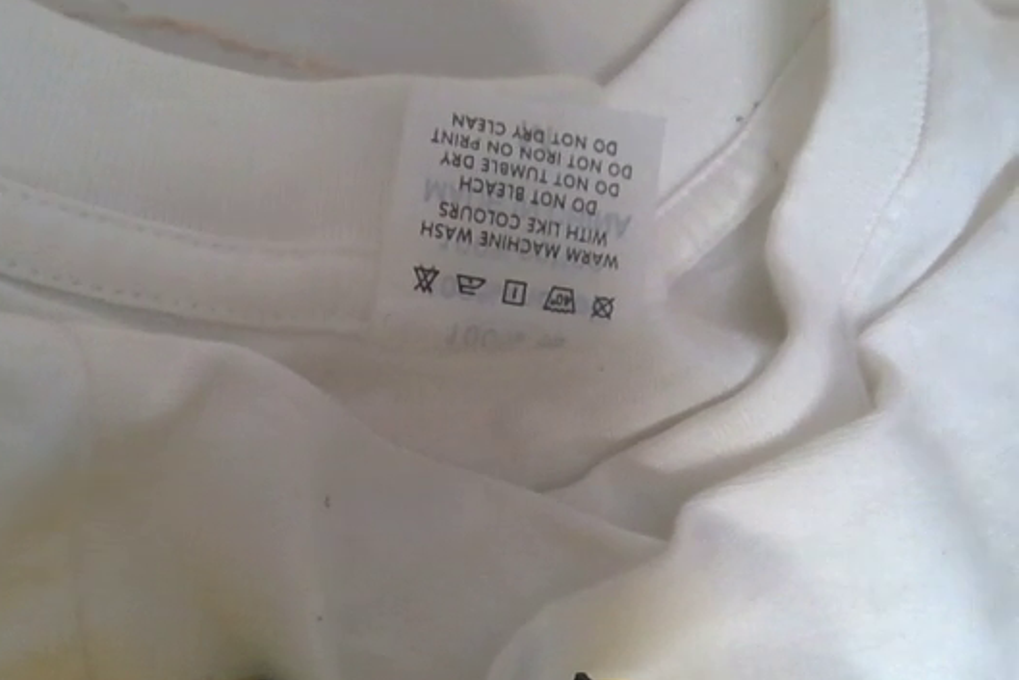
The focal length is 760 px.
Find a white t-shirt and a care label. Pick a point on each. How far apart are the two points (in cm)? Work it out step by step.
White t-shirt: pixel (143, 476), depth ≈ 9.0 cm
Care label: pixel (521, 218), depth ≈ 10.4 cm
Offset across the image ≈ 5.9 cm
Depth offset = 10.4 - 9.0 = 1.4 cm
Total distance = √(offset across the image² + depth offset²) = √(5.9² + 1.4²) = 6.1 cm
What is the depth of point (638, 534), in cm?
10.5
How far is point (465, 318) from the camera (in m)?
0.10
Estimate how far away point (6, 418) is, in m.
0.08
